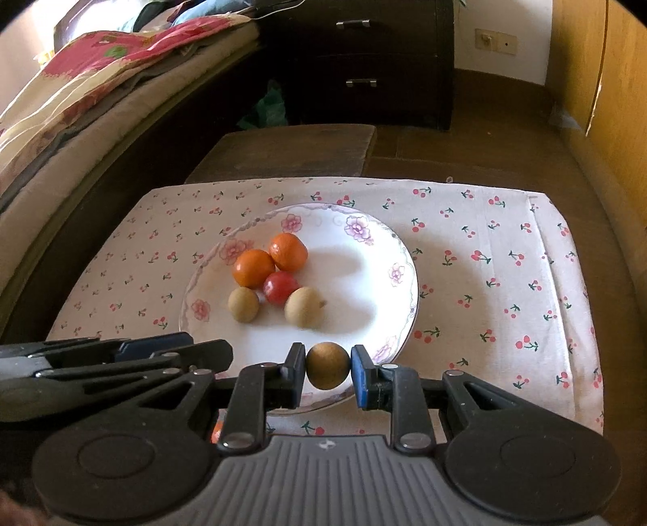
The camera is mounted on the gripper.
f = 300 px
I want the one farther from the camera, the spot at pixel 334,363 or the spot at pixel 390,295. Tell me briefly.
The spot at pixel 390,295 is more distant.
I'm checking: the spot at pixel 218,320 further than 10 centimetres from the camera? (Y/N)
Y
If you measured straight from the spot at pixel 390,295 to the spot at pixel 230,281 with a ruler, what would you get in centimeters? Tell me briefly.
My estimate is 14.0 centimetres.
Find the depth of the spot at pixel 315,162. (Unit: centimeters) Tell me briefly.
I'd estimate 38.5 centimetres.
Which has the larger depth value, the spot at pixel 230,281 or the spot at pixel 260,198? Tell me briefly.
The spot at pixel 260,198, it's more distant.
